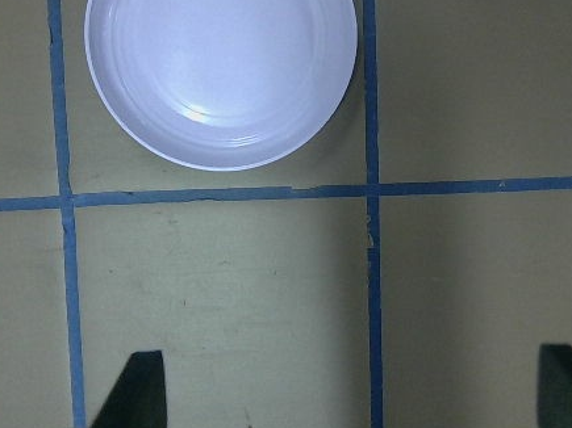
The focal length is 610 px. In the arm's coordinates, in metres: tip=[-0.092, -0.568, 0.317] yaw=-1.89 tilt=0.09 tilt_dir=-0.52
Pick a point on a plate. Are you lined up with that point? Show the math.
Plate: pixel (220, 22)
Spot straight below the gripper: (313, 204)
Offset right in the picture ≈ -0.069 m
Offset up in the picture ≈ 0.144 m
Picture right, in the arm's axes = (cos(yaw), sin(yaw)) = (cos(-1.89), sin(-1.89)) = (-0.314, -0.949)
Picture up, in the arm's axes = (-sin(yaw), cos(yaw)) = (0.949, -0.314)
Move = offset right × picture right + offset up × picture up = -0.069 × (-0.314, -0.949) + 0.144 × (0.949, -0.314) = (0.158, 0.020) m
Target = tip + move = (-0.092, -0.568) + (0.158, 0.020) = (0.066, -0.548) m
Length of the move = √(0.158² + 0.020²) = 0.159 m
Lined up (within 0.02 m)? 0.159 ≥ 0.02, so no
